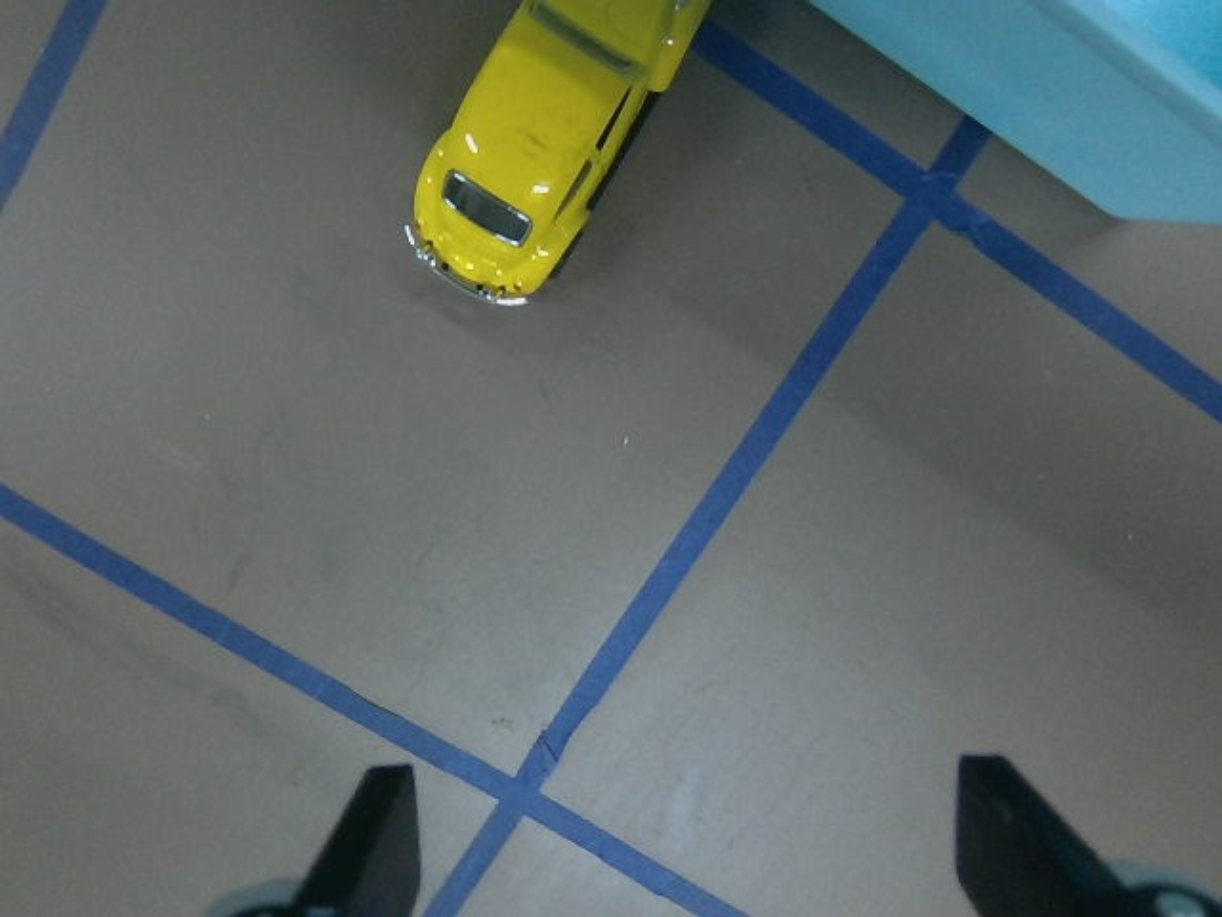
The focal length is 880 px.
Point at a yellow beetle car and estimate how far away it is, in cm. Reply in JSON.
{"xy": [562, 94], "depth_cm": 22.9}
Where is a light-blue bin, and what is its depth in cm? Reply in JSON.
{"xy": [1100, 86], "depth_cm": 19.4}
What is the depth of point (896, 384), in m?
0.283
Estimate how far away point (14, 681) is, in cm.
29.9
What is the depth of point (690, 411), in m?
0.284
